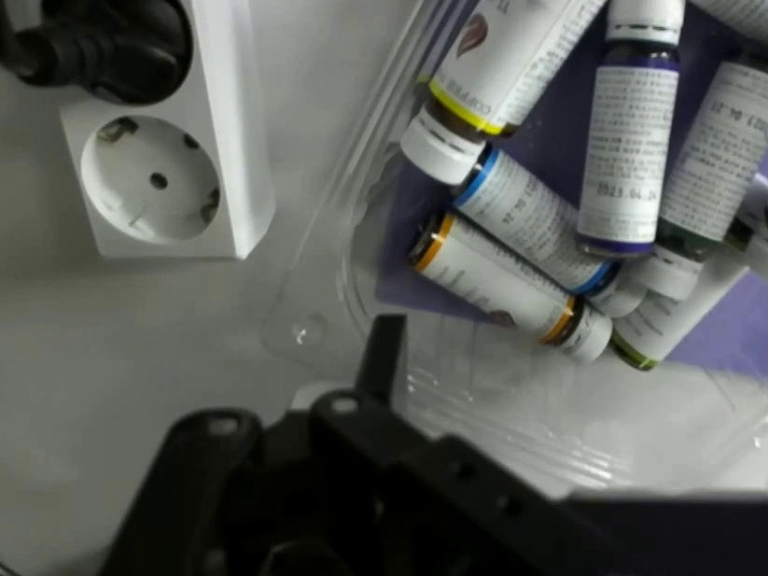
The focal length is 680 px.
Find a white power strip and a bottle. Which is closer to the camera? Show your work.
White power strip: at (170, 156), depth ≈ 21.9 cm
Bottle: at (638, 69), depth ≈ 19.3 cm
Depths: 19.3 < 21.9
Answer: bottle
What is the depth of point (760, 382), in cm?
28.0
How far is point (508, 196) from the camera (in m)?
0.215
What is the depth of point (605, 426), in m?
0.291
